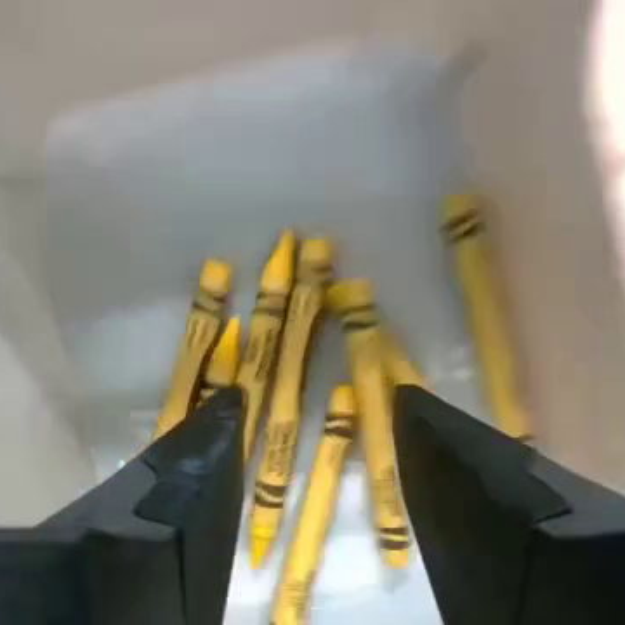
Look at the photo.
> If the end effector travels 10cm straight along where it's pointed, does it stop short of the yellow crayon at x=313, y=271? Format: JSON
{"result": false}
